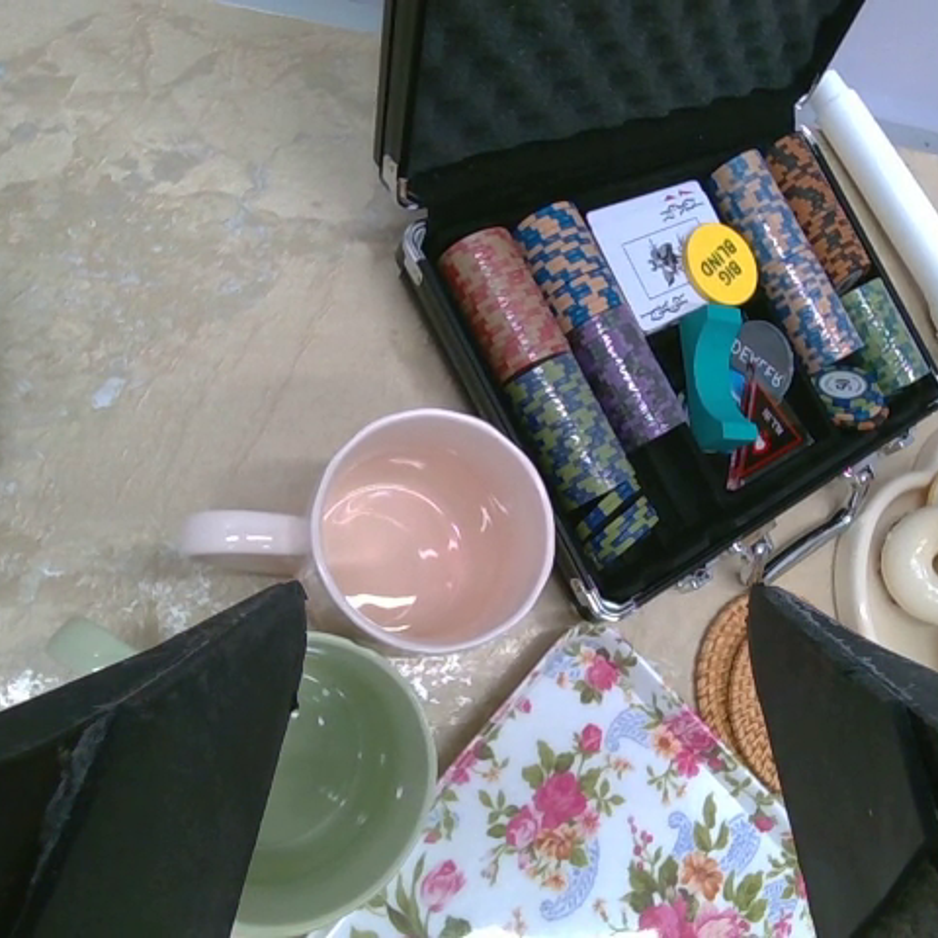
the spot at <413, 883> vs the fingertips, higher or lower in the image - lower
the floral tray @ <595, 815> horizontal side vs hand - right
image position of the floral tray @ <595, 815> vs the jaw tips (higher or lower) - lower
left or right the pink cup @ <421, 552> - left
